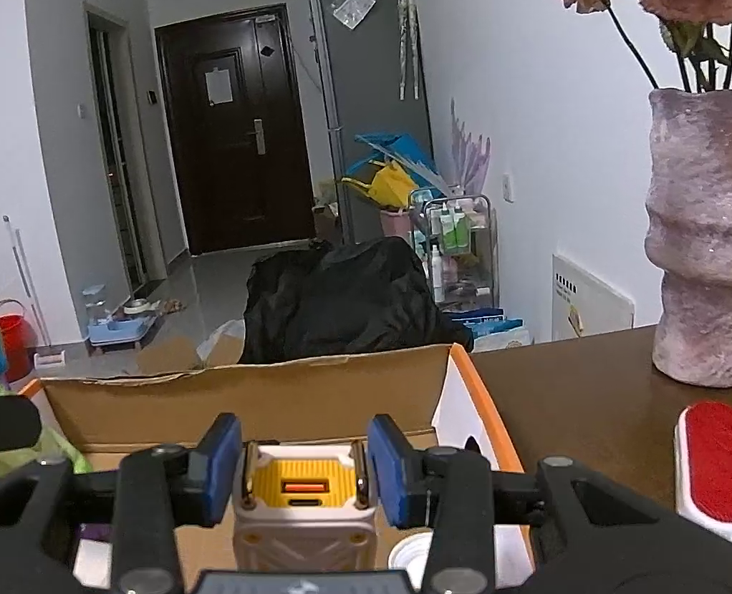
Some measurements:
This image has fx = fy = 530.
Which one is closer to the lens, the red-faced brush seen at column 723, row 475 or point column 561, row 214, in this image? red-faced brush seen at column 723, row 475
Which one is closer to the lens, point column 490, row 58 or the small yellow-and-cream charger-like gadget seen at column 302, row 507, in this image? small yellow-and-cream charger-like gadget seen at column 302, row 507
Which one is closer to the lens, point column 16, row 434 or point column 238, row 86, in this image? point column 16, row 434
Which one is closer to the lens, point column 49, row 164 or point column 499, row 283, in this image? point column 499, row 283
